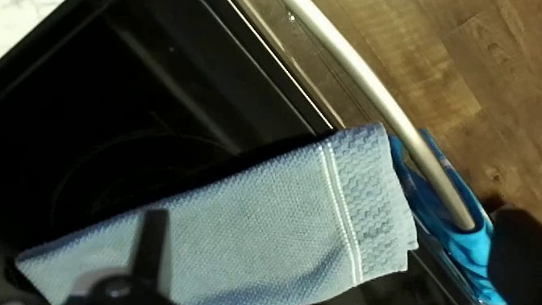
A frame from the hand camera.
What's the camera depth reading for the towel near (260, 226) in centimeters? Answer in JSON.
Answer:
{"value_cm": 59.3}
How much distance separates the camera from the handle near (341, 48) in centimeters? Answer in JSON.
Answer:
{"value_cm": 60.0}
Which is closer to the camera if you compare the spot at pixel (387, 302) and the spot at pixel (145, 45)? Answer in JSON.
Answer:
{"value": "spot at pixel (145, 45)"}
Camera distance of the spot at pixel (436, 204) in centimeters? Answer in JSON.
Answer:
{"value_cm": 73.1}
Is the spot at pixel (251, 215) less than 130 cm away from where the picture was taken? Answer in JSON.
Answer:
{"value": true}
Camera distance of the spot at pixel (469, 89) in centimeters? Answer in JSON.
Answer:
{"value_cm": 179.9}
